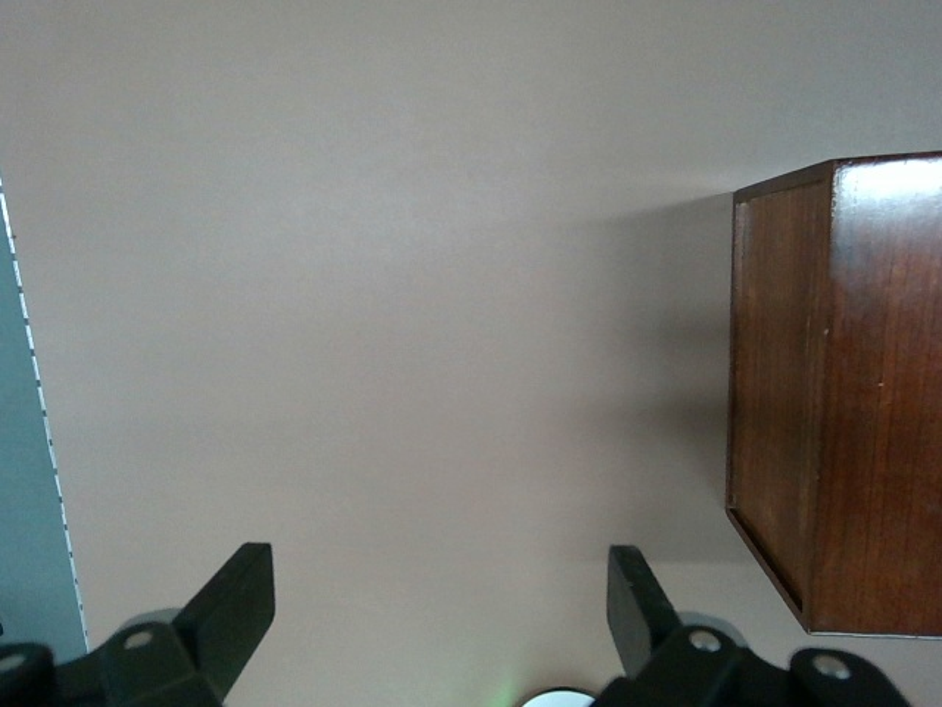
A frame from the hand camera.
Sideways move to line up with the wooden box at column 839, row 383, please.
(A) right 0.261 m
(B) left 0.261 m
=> A
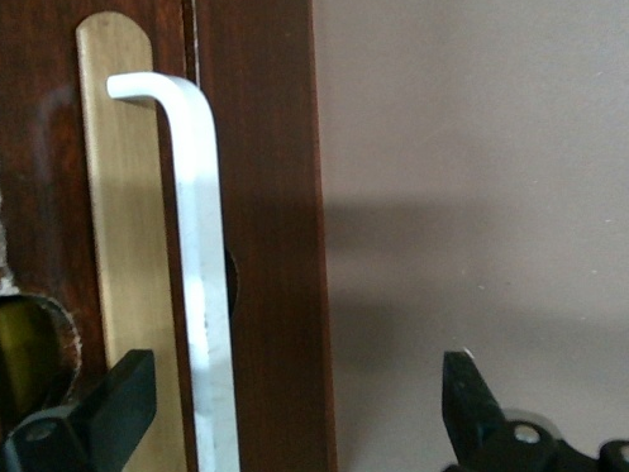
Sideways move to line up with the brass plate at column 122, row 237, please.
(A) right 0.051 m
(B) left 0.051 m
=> B
